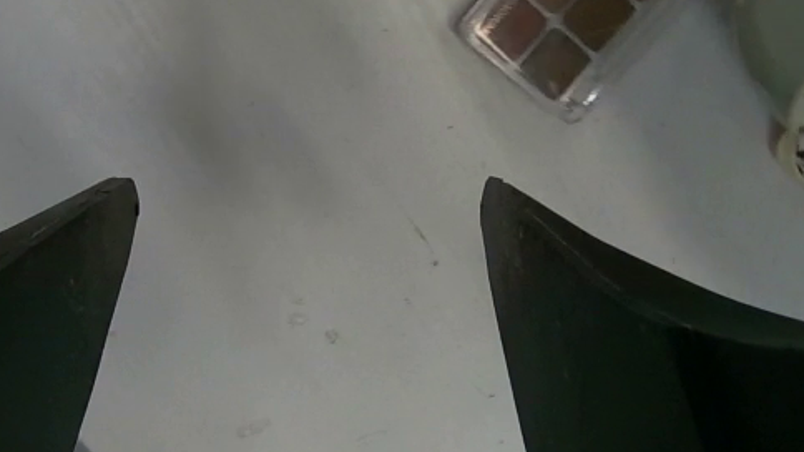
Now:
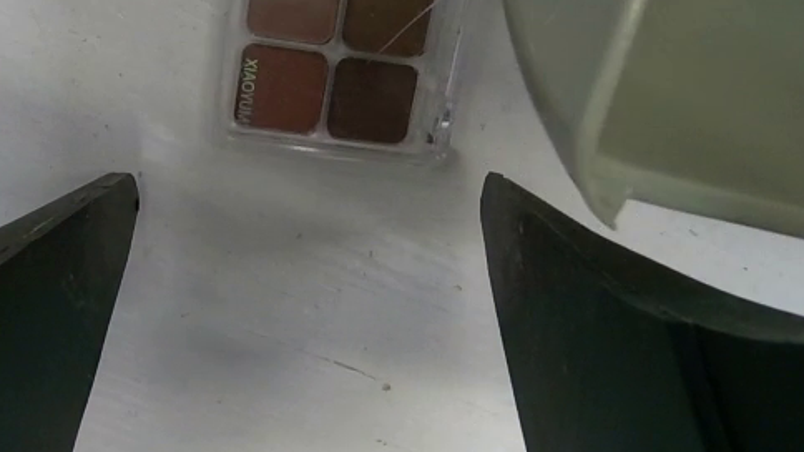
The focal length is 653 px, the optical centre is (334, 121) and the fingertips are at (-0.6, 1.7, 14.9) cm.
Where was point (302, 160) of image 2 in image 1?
[494, 76]
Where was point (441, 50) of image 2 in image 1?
[611, 56]
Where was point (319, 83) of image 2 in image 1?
[534, 35]
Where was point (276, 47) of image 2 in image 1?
out of view
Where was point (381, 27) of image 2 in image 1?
[587, 22]
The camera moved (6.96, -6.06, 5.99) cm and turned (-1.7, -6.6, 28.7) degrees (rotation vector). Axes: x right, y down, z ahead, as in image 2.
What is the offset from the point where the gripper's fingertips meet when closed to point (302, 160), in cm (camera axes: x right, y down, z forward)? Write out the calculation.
In image 1: (494, 76)
Lens distortion: small
Without the rotation = (494, 76) rotated by (1.7, 6.6, -28.7) degrees = (526, -37)
Shift in x = 526 - 302 = 224 px
Pixels from centre = 526 - 334 = 192 px
Depth = (focal length × move right - pixels from centre × move ahead) / shift = (653 × 6.96 - 192 × 5.99) / 224 = (4544.88 - 1150.08) / 224 = 3394.8 / 224 = 15.2 cm
Right of the camera = (x - centre x) × depth / focal length = (302 - 334) × 15.2 / 653 = -0.7 cm
Down from the camera = (y - centre y) × depth / focal length = (160 - 121) × 15.2 / 653 = 0.9 cm
Offset = (right, down, depth) - fingertips = (-0.7, 0.9, 15.2) - (-0.6, 1.7, 14.9) = (-0.1, -0.8, 0.3) cm
Would closing now pinch that exact spot? maybe
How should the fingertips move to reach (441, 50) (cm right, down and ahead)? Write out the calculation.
In image 1: (611, 56)
Lens distortion: small
Without the rotation = (611, 56) rotated by (1.7, 6.6, -28.7) degrees = (628, -119)
Shift in x = 628 - 441 = 187 px
Pixels from centre = 628 - 334 = 294 px
Depth = (focal length × move right - pixels from centre × move ahead) / shift = (653 × 6.96 - 294 × 5.99) / 187 = (4544.88 - 1761.06) / 187 = 2783.82 / 187 = 14.9 cm
Right of the camera = (x - centre x) × depth / focal length = (441 - 334) × 14.9 / 653 = 2.4 cm
Down from the camera = (y - centre y) × depth / focal length = (50 - 121) × 14.9 / 653 = -1.6 cm
Offset = (right, down, depth) - fingertips = (2.4, -1.6, 14.9) - (-0.6, 1.7, 14.9) = (3.0, -3.3, 0.0) cm
Would closing now pinch that exact spot? no
